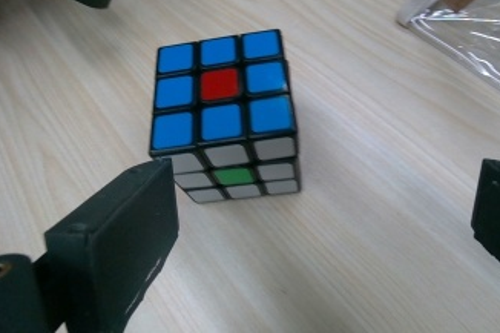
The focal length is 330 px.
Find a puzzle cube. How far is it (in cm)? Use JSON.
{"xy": [223, 109], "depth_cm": 12.8}
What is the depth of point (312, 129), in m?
0.188
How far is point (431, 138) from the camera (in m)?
0.180
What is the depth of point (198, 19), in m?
0.240
